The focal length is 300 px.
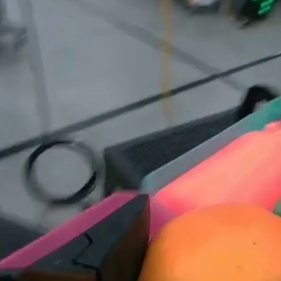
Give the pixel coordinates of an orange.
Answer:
(236, 260)

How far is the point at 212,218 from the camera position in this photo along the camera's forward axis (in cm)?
8.5

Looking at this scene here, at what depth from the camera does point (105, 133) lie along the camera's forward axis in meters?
1.68

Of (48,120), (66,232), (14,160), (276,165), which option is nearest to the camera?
(66,232)

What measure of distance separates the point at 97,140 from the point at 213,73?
1193 millimetres

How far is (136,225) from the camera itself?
0.09 metres

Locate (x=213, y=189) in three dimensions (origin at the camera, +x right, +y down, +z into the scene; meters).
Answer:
(0.050, 0.033, 0.199)

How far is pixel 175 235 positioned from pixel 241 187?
0.14m

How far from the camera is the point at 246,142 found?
0.24 m

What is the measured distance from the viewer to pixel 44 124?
1.70m

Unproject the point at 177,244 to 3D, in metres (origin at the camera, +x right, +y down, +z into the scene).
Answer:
(0.010, 0.028, 0.080)

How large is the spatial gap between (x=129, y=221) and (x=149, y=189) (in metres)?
0.12

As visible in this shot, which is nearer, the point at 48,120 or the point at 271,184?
the point at 271,184

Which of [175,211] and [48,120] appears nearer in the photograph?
[175,211]

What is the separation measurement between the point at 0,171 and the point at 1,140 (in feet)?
0.69

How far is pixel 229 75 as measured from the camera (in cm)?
235.6

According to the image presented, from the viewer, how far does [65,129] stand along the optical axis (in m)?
1.67

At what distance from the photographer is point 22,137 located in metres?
1.61
